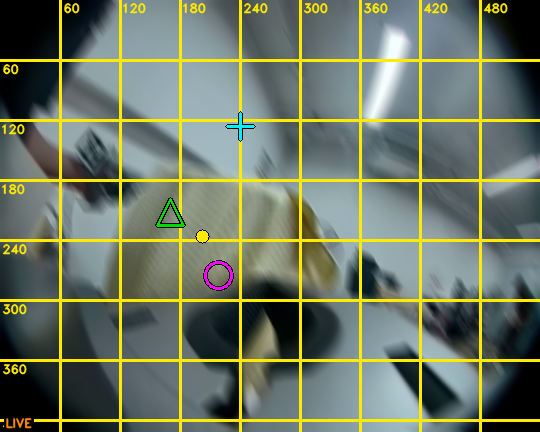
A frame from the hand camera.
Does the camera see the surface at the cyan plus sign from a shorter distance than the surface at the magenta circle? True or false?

False

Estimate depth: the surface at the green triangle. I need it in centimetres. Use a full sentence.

The camera sees the surface at the green triangle at a depth of 11.7 cm.

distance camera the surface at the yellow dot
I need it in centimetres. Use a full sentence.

In this image, the depth of the surface at the yellow dot is roughly 10.9 cm.

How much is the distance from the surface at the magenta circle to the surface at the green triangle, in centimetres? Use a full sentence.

The Euclidean distance from the surface at the magenta circle to the surface at the green triangle measures 8.4 cm.

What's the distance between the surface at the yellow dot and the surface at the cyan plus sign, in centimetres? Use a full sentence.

As the crow flies, the surface at the yellow dot to the surface at the cyan plus sign is 168.1 cm.

